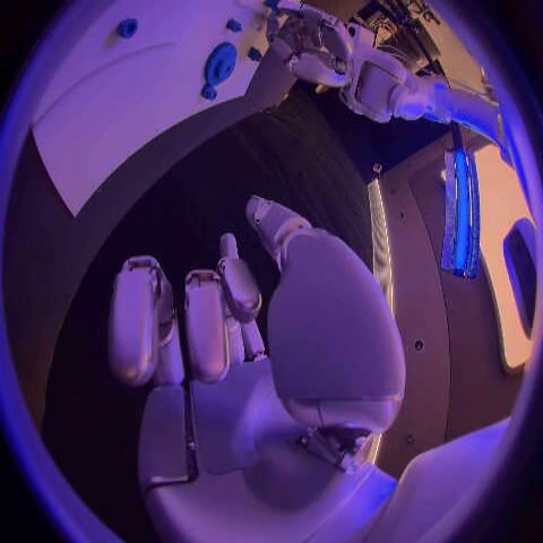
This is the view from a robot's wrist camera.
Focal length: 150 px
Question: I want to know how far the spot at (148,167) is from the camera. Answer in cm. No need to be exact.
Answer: 19 cm or so.

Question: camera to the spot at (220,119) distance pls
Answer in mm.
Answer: Its depth is about 287 mm.

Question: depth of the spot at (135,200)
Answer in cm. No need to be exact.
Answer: I'd estimate 20 cm.

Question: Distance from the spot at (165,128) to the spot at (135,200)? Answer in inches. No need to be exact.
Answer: I'd say 5 in.

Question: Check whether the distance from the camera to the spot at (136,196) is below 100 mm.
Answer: No

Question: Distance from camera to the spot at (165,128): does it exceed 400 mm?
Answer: No

